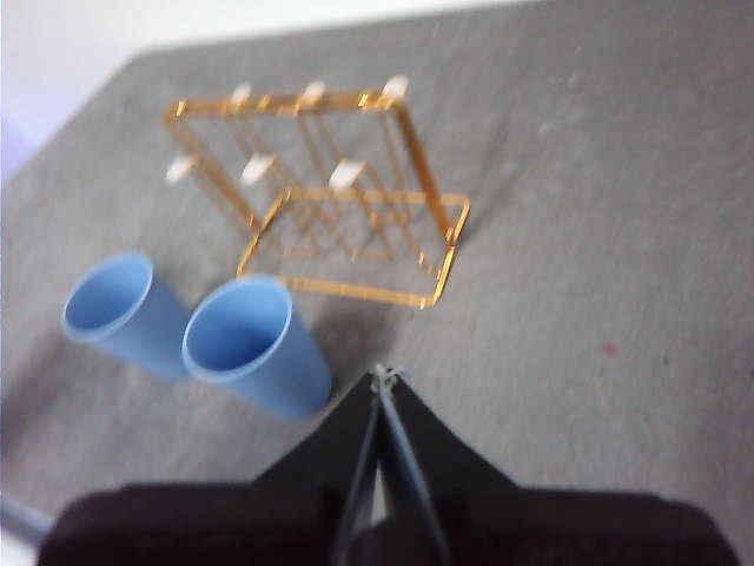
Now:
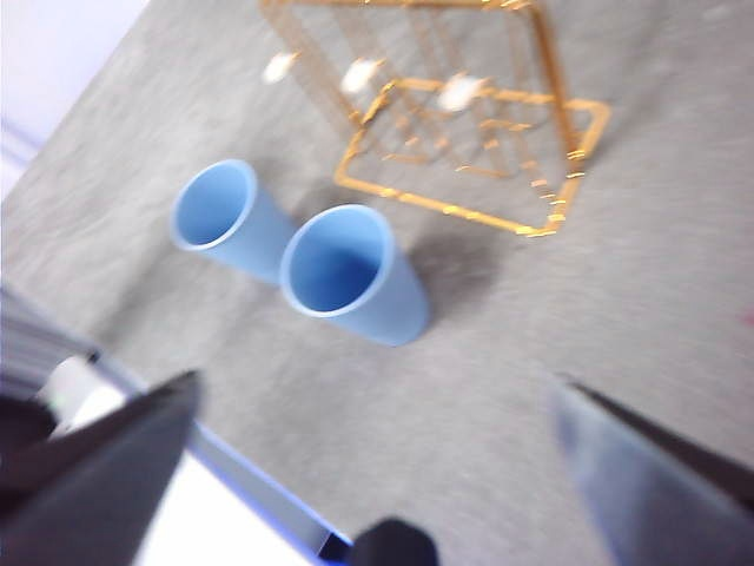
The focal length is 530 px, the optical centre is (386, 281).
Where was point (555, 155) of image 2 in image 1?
[434, 239]
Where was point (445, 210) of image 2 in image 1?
[342, 288]
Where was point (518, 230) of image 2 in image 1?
[409, 299]
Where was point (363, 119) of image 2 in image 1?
[263, 224]
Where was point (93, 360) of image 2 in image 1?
out of view
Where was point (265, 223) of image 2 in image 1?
[164, 309]
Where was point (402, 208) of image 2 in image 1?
[301, 293]
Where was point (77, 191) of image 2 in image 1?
out of view
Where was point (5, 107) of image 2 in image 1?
out of view
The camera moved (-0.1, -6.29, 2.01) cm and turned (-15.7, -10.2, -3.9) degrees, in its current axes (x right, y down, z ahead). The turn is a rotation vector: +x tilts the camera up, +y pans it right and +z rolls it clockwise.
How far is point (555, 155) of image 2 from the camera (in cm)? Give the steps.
Same point in image 1: (434, 239)
Lens distortion: small
Corrected for the turn = (434, 239) rotated by (15.7, 10.2, 3.9) degrees = (547, 88)
Disparity in y = 88 - 155 = -67 px
Pixels from centre = 88 - 281 = -193 px
Depth = (focal length * move down - pixels from centre * move ahead) / disparity = (530 * (-6.29) - (-193) * 2.01) / (-67) = (-3333.7 - (-387.93)) / (-67) = -2945.77 / (-67) = 44.0 cm
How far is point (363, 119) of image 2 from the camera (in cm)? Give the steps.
Same point in image 1: (263, 224)
Lens distortion: small
Corrected for the turn = (263, 224) rotated by (15.7, 10.2, 3.9) degrees = (364, 66)
Disparity in y = 66 - 119 = -53 px
Pixels from centre = 66 - 281 = -215 px
Depth = (focal length * move down - pixels from centre * move ahead) / disparity = (530 * (-6.29) - (-215) * 2.01) / (-53) = (-3333.7 - (-432.15)) / (-53) = -2901.55 / (-53) = 54.7 cm
